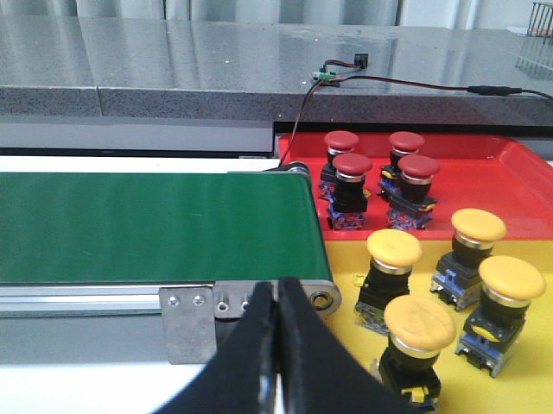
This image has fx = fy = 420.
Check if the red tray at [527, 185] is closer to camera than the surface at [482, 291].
No.

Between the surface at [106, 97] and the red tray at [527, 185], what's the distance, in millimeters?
About 531 millimeters.

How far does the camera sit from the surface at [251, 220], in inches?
About 13.0 inches.

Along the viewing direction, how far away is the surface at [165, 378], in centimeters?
About 29.2 centimeters.

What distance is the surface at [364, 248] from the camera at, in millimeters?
About 378 millimeters.

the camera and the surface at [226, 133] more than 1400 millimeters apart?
No.

